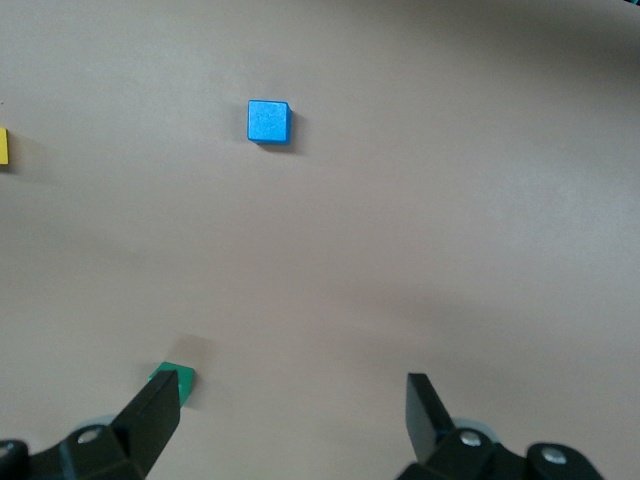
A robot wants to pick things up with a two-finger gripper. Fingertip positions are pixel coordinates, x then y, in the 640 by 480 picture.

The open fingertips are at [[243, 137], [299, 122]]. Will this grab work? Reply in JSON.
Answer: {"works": true}

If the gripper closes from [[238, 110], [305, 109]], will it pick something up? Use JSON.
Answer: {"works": true}

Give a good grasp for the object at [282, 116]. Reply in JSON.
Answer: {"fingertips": [[244, 123], [297, 125]]}

